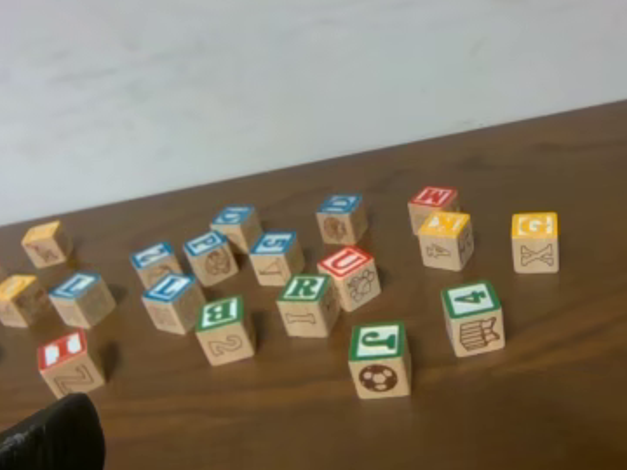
How far should I advance the hand so its fingertips are level with the yellow block seen at (532, 225)?
(1) 0.28 m (2) 0.60 m
1
The pale block seen at (307, 303) right of the gripper?
(1) No (2) Yes
1
In gripper-forward terms, how far away is the pale block seen at (307, 303) from the tips?
(1) 0.24 m (2) 0.11 m
1
L/R offset to the yellow block seen at (532, 225) from the tips?
(1) right 0.11 m (2) left 0.11 m
1
